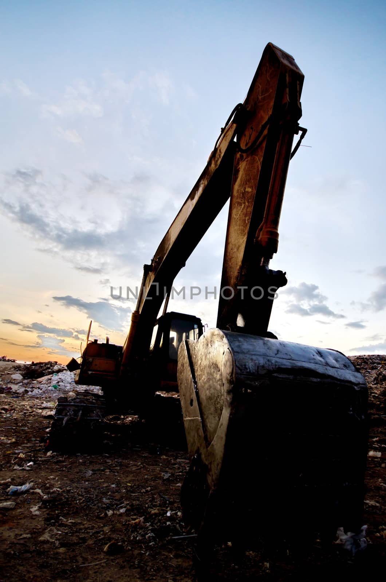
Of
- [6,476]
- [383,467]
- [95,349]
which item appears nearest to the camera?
[6,476]

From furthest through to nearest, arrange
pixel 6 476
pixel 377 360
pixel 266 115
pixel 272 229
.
pixel 377 360, pixel 6 476, pixel 266 115, pixel 272 229

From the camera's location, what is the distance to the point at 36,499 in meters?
2.96

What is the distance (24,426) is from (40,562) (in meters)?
4.86

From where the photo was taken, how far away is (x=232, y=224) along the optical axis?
8.86 ft

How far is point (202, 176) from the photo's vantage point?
3861 mm

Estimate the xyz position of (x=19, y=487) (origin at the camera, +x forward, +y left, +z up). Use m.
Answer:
(3.13, 1.77, -2.01)

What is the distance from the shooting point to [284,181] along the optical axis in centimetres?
234

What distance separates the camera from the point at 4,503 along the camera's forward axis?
9.15ft

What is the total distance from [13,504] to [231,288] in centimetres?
277

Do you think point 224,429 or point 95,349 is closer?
point 224,429

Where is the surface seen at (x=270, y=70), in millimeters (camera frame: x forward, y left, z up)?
(2725, -689, 1963)

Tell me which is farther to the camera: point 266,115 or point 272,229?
point 266,115

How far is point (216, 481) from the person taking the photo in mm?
1438

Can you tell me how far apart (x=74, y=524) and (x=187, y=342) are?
1.85 meters

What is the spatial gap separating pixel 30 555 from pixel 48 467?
78.7 inches

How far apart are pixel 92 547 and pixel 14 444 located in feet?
11.1

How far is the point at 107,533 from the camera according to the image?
243 cm

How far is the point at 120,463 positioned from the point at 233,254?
353cm

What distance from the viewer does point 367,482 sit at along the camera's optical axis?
4031 mm

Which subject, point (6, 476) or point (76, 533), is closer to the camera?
point (76, 533)

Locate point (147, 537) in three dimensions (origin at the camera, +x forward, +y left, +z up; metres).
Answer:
(2.37, 0.35, -1.91)

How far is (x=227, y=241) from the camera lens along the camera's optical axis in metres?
2.73
